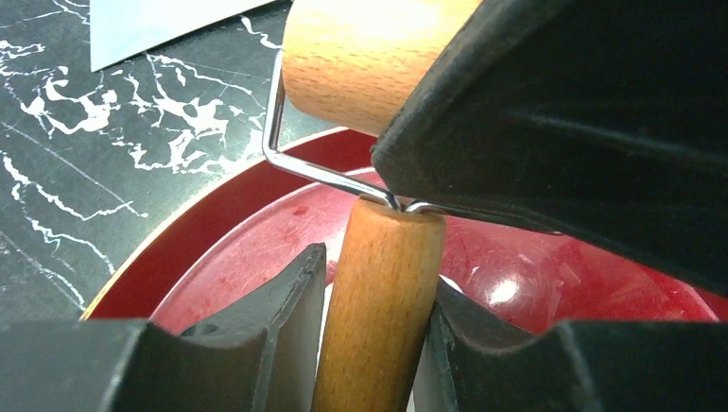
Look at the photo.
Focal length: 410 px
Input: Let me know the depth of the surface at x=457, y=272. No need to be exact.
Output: That's 18 cm.
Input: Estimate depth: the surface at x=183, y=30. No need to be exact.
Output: Maybe 22 cm.
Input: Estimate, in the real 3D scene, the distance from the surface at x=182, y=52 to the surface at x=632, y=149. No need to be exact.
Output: ~23 cm
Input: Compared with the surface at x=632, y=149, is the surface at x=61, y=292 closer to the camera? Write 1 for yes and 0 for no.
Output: 0
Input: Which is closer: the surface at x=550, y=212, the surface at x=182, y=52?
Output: That's the surface at x=550, y=212.
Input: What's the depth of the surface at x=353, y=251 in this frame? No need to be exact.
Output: The depth is 8 cm.
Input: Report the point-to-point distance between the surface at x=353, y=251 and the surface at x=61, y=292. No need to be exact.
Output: 15 cm or so.
